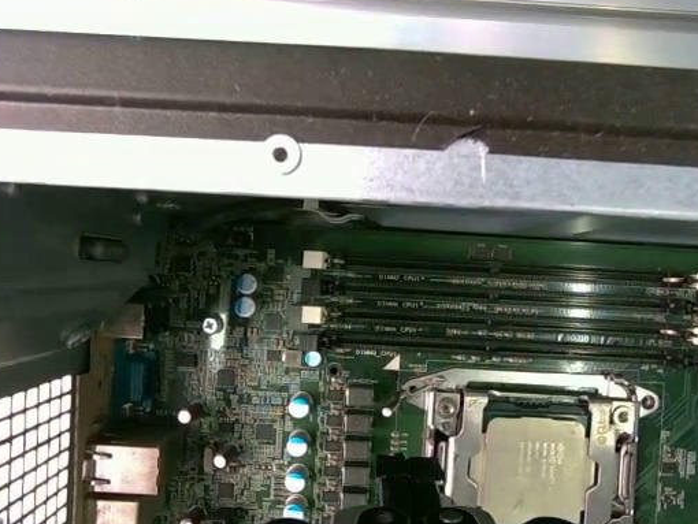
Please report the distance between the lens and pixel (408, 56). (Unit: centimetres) Around 6.5 centimetres.
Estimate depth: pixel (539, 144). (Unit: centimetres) Around 6.6 centimetres.
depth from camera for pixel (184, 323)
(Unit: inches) Around 8.6 inches.
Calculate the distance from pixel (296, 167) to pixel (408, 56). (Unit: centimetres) Around 1.9 centimetres.
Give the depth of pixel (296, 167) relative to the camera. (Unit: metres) Around 0.068 metres.
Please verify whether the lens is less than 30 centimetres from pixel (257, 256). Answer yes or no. Yes.
